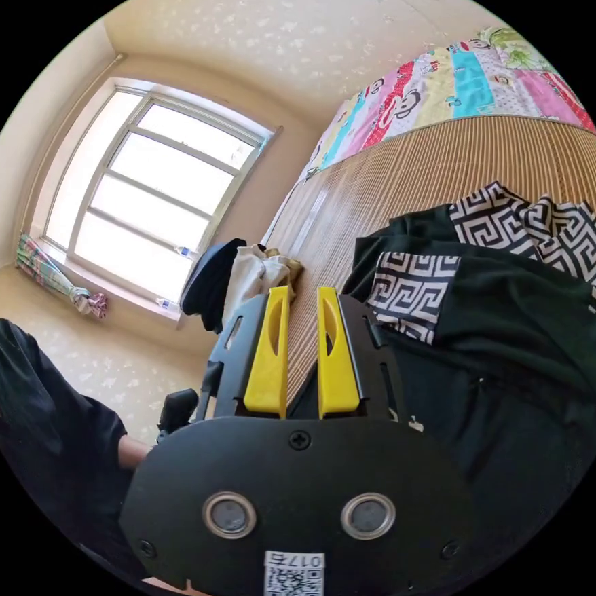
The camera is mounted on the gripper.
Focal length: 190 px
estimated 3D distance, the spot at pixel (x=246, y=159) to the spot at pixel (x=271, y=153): 0.3 meters.
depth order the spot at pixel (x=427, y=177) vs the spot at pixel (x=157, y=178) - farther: The spot at pixel (x=157, y=178).
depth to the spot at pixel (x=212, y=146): 1.3 meters.
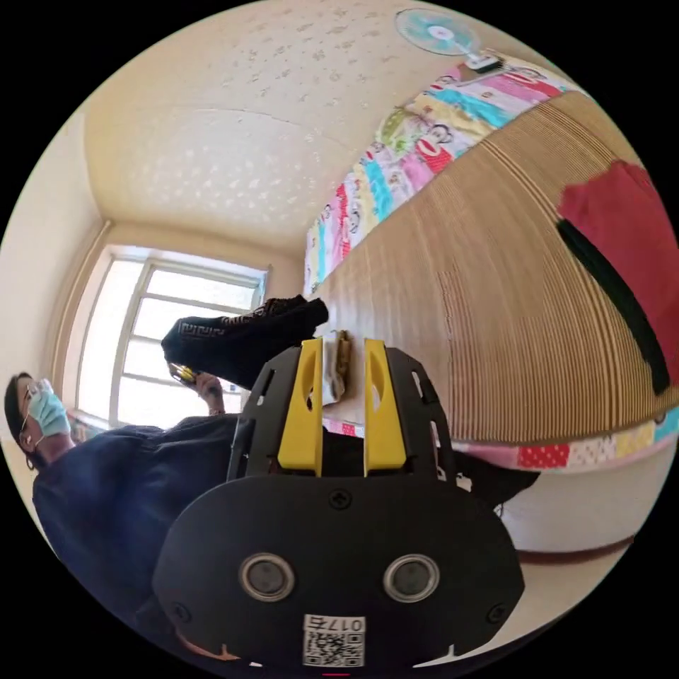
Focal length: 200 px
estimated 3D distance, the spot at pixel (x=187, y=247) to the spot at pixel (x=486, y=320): 2.5 meters.
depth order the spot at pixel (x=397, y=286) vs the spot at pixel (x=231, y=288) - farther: The spot at pixel (x=231, y=288).
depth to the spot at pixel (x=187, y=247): 1.6 meters.
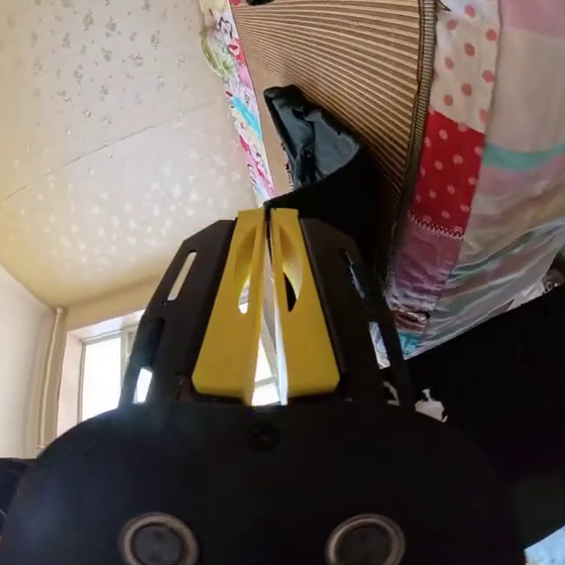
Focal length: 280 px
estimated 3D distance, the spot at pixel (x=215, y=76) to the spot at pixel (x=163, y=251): 1.6 meters.
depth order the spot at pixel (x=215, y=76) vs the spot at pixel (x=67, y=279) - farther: The spot at pixel (x=67, y=279).
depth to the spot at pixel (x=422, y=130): 0.2 meters.
